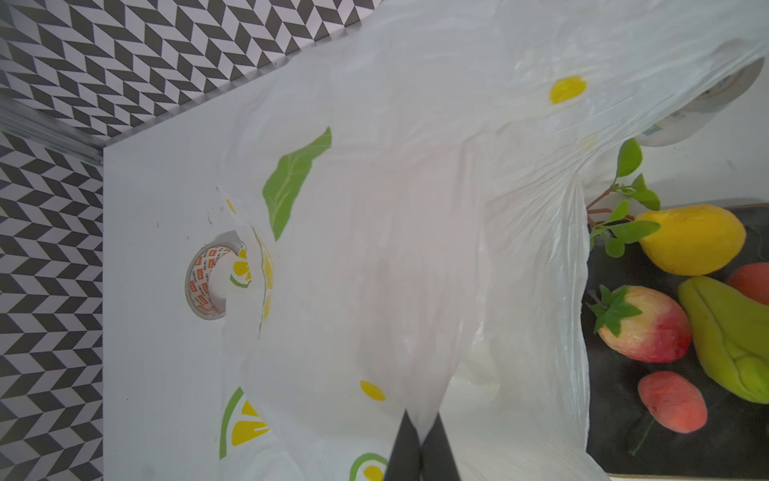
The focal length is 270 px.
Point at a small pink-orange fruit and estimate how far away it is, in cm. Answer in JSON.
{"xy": [674, 401], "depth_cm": 20.8}
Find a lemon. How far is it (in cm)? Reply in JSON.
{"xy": [698, 239], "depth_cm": 21.0}
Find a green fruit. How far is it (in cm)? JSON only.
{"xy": [727, 318], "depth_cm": 20.3}
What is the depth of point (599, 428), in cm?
23.9
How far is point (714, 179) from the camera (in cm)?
26.3
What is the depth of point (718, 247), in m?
0.21
